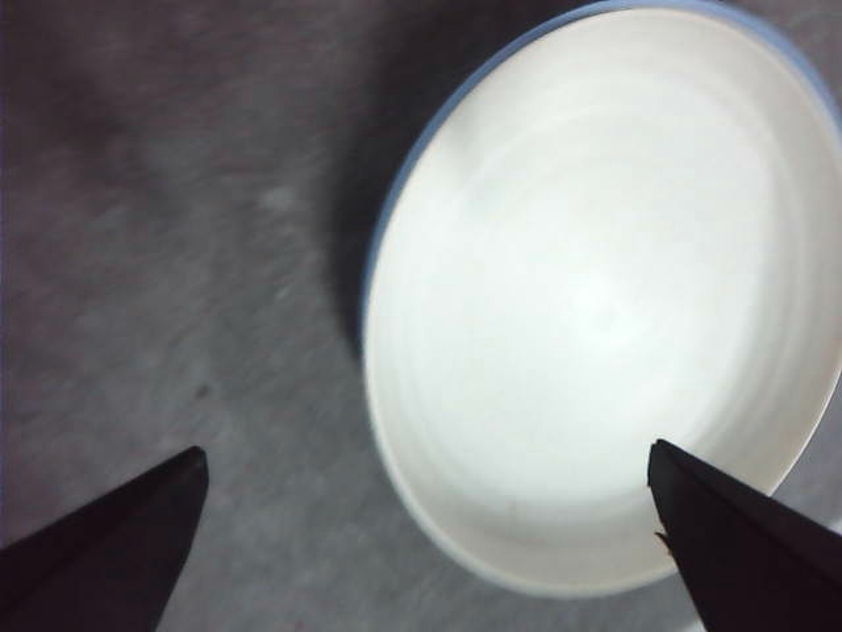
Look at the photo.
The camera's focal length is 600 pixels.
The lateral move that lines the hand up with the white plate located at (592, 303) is 60 mm to the right.
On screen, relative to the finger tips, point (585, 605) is lower.
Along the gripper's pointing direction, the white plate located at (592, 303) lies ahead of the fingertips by 109 mm.
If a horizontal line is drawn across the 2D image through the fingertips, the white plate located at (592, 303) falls above it.
